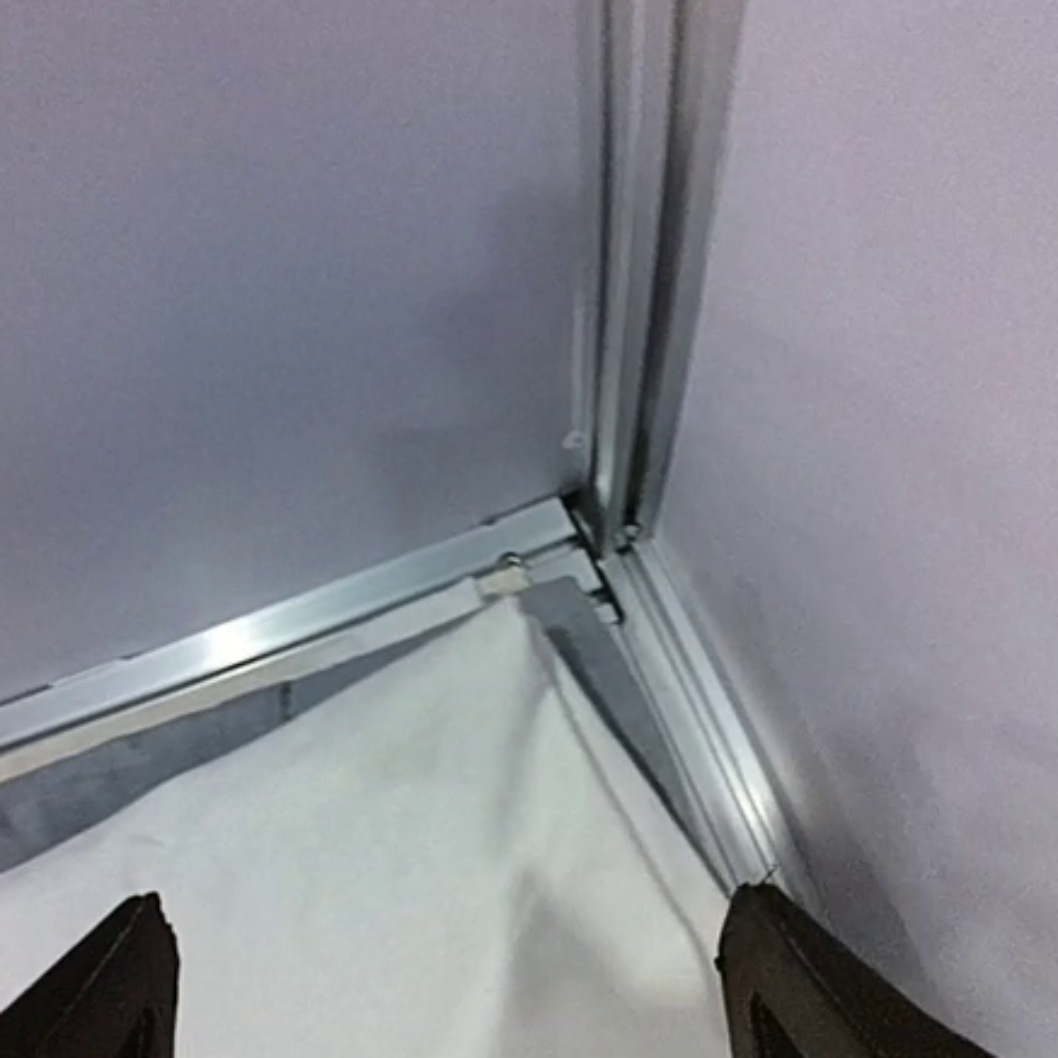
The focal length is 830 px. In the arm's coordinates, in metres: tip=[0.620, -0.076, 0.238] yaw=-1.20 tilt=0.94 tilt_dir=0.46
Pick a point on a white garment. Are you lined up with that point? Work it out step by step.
White garment: pixel (432, 894)
Going straight down, the gripper lands at: (507, 937)
Error right in the image ≈ -0.020 m
Error up in the image ≈ 0.013 m
Image right, in the arm's axes = (cos(yaw), sin(yaw)) = (cos(-1.20), sin(-1.20)) = (0.362, -0.932)
Image up, in the arm's axes = (-sin(yaw), cos(yaw)) = (0.932, 0.362)
Move = error right * image right + error up * image up = -0.020 * (0.362, -0.932) + 0.013 * (0.932, 0.362) = (0.005, 0.023) m
Goal = tip + move = (0.620, -0.076) + (0.005, 0.023) = (0.625, -0.053) m
Length of the move = sqrt(0.005^2 + 0.023^2) = 0.024 m
Lined up (within 0.02 m)? 0.024 >= 0.02, so no
